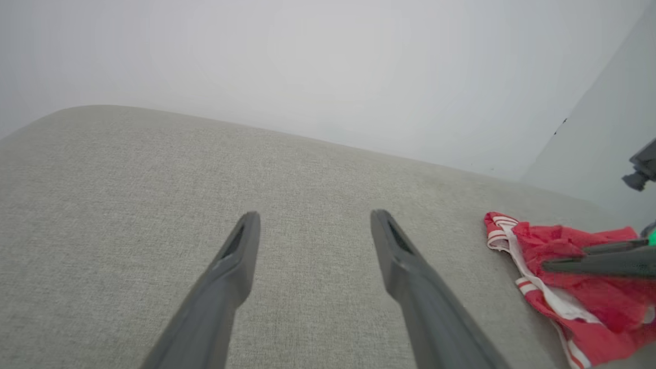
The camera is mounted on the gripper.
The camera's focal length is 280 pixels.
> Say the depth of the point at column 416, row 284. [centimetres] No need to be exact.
Around 7 centimetres
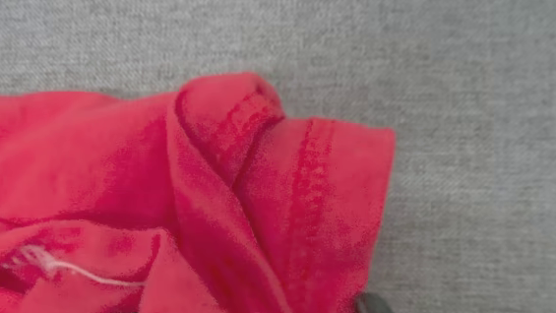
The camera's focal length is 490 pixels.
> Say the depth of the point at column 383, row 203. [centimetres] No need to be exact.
Around 10 centimetres
